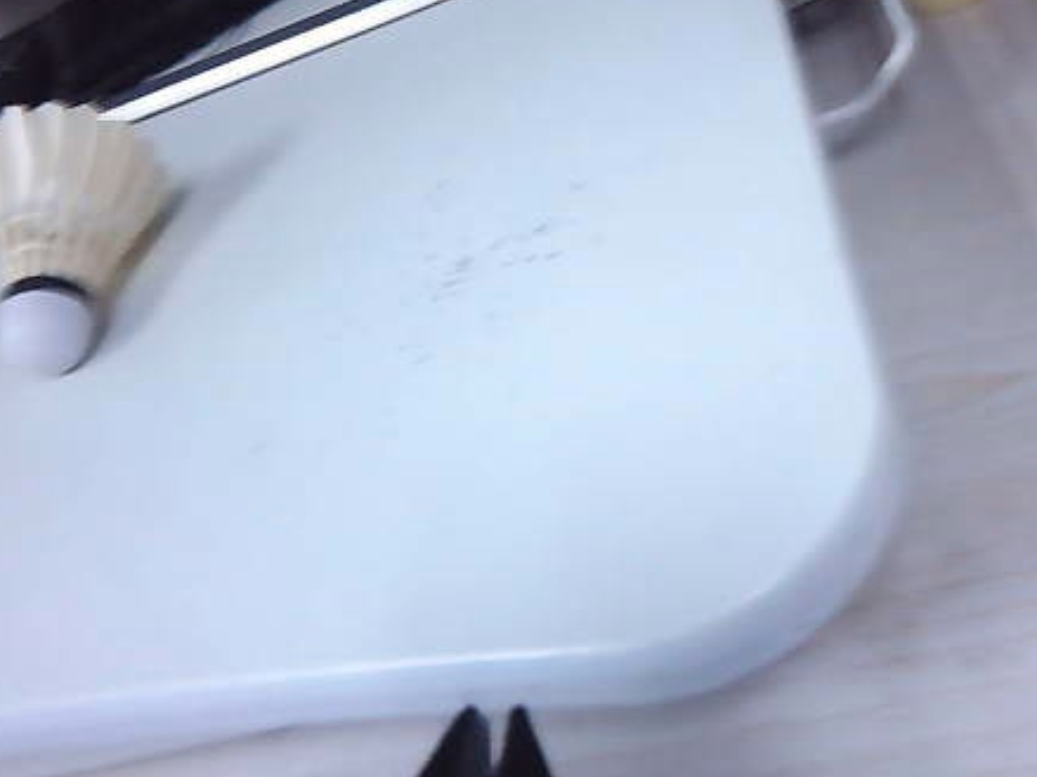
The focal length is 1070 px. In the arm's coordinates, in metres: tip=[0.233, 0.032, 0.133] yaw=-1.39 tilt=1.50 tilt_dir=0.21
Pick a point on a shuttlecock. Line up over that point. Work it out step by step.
Shuttlecock: at (72, 187)
Spot straight below the gripper: below the picture
Gap right in the picture ≈ -0.185 m
Gap up in the picture ≈ 0.239 m
Picture right, in the arm's axes = (cos(yaw), sin(yaw)) = (cos(-1.39), sin(-1.39)) = (0.180, -0.984)
Picture up, in the arm's axes = (-sin(yaw), cos(yaw)) = (0.984, 0.180)
Move = gap right · picture right + gap up · picture up = -0.185 · (0.180, -0.984) + 0.239 · (0.984, 0.180) = (0.202, 0.225) m
Goal = tip + move = (0.233, 0.032) + (0.202, 0.225) = (0.435, 0.257) m
Length of the move = √(0.202² + 0.225²) = 0.302 m
Lined up before moving (within 0.02 m)? 0.302 ≥ 0.02, so no
